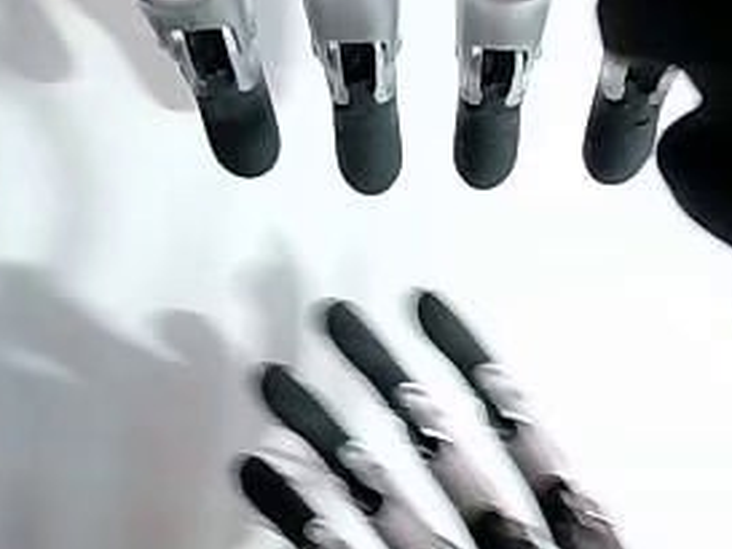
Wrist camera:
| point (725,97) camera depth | 6.6cm. |
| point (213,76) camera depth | 16.3cm. |
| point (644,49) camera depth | 7.3cm. |
